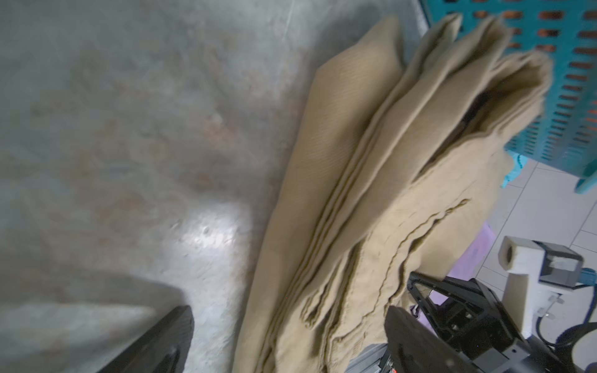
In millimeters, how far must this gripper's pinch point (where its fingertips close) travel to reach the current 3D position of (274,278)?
20

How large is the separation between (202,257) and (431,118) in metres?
0.107

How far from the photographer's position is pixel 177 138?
2.75 inches

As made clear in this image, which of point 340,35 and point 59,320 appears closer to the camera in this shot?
point 59,320

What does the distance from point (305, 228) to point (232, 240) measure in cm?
3.7

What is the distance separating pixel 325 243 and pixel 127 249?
8.1cm

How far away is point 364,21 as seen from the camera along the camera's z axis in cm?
9.8

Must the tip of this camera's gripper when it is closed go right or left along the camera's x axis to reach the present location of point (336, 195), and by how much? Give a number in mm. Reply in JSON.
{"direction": "right", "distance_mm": 21}

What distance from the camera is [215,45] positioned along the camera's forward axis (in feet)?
0.222

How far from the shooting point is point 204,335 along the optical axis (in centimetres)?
10.8

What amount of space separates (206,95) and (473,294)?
0.325 m

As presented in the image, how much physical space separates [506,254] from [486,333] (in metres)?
0.081

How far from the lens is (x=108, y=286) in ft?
0.237

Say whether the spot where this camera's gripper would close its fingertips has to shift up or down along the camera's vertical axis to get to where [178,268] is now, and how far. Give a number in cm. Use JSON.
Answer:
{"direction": "up", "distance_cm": 2.0}

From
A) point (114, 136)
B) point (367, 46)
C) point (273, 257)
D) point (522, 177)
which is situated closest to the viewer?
point (114, 136)

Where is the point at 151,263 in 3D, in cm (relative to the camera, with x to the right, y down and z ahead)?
(-5.4, 2.6, 7.9)

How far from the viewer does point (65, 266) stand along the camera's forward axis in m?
0.063

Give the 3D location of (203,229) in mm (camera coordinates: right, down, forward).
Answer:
(-38, 16, 87)

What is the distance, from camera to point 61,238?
0.060 m

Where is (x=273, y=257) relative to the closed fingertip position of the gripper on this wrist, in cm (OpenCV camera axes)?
(-1.1, -1.7, 1.2)

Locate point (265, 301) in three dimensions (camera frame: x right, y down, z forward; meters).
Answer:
(-0.016, 0.057, 0.113)

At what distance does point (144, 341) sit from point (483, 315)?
0.311m

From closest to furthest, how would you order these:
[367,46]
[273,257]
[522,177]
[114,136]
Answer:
[114,136], [367,46], [273,257], [522,177]

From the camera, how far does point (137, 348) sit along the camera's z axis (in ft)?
0.203

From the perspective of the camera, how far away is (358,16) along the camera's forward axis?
0.313ft

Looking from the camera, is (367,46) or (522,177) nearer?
(367,46)
